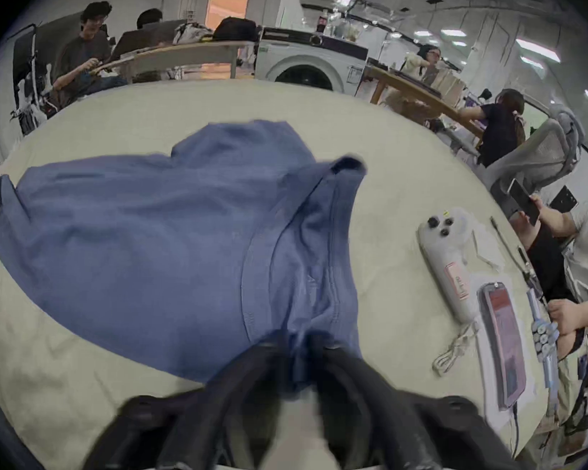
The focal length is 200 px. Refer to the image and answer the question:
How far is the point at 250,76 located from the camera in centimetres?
98.1

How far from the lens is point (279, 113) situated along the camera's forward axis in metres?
0.385

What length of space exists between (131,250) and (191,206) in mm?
59

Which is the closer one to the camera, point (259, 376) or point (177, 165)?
point (259, 376)

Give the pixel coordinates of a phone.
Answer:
(502,340)

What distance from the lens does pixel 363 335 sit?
0.136m

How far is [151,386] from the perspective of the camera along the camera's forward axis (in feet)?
0.280

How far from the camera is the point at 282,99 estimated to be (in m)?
0.478

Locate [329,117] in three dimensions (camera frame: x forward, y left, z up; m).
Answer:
(0.432, -0.083, 0.284)

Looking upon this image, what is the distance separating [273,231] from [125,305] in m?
0.119

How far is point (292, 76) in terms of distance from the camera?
93.1 cm

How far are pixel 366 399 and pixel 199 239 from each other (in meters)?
0.136

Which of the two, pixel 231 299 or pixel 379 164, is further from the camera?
pixel 379 164

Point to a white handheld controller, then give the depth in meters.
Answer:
(447, 256), 0.171 meters

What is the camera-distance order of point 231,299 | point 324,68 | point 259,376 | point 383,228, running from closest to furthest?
1. point 259,376
2. point 231,299
3. point 383,228
4. point 324,68

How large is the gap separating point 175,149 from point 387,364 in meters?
0.300

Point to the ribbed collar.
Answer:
(335, 207)

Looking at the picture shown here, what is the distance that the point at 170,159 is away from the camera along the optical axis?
191 mm

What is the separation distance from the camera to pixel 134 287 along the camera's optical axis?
0.105m

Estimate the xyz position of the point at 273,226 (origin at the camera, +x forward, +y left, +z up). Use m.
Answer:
(0.151, 0.015, 0.006)
